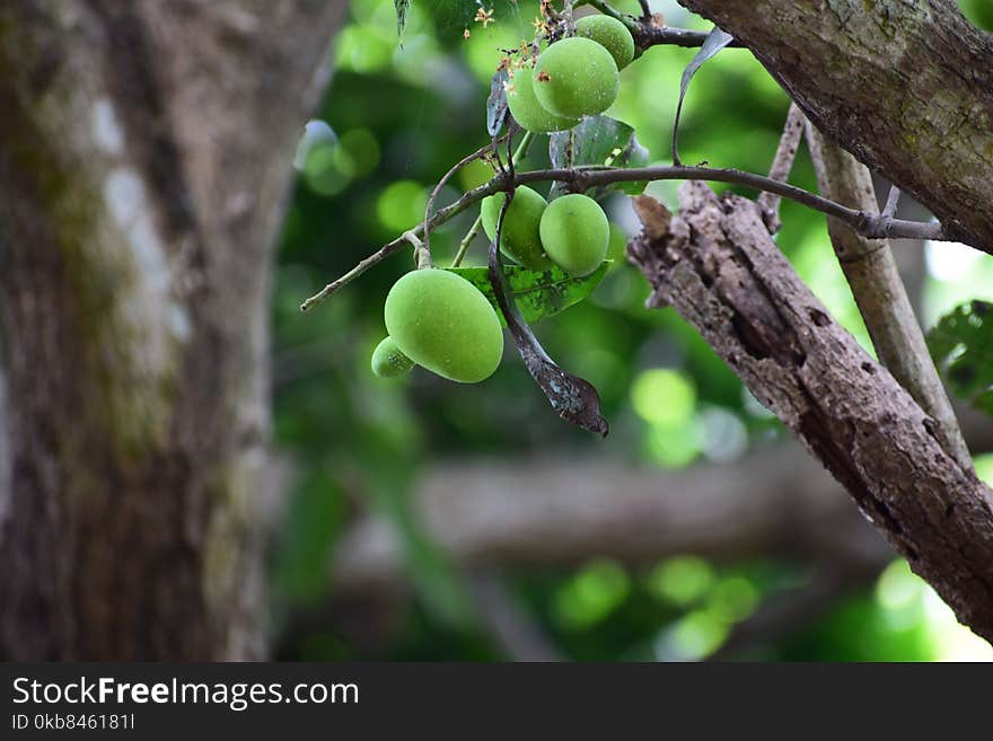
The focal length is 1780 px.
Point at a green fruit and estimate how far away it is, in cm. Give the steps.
Pixel: (445, 325)
Edge pixels: (394, 283), (495, 368)
Size in pixels = √((495 − 394)² + (368 − 283)²) = 132 px
Physical size ≈ 4.3 cm
Depth = focal length × physical size ÷ size in pixels = 1780 × 4.3 ÷ 132 = 58.0 cm
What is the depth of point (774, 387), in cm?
69.1
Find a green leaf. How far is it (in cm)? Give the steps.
Pixel: (536, 289)
Edge pixels: (445, 268), (592, 290)
Size in pixels = √((592 − 445)² + (290 − 268)²) = 149 px
Physical size ≈ 5.5 cm
Depth = focal length × physical size ÷ size in pixels = 1780 × 5.5 ÷ 149 = 65.7 cm
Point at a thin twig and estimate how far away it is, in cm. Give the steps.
Pixel: (634, 175)
Edge pixels: (300, 306), (937, 225)
Size in pixels = √((937 − 300)² + (306 − 225)²) = 642 px
Physical size ≈ 21.3 cm
Depth = focal length × physical size ÷ size in pixels = 1780 × 21.3 ÷ 642 = 59.1 cm
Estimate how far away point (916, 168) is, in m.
0.56
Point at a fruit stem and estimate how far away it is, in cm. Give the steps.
Pixel: (480, 218)
Edge pixels: (453, 266), (532, 132)
Size in pixels = √((532 − 453)² + (266 − 132)²) = 156 px
Physical size ≈ 5.4 cm
Depth = focal length × physical size ÷ size in pixels = 1780 × 5.4 ÷ 156 = 61.6 cm
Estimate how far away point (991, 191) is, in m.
0.56
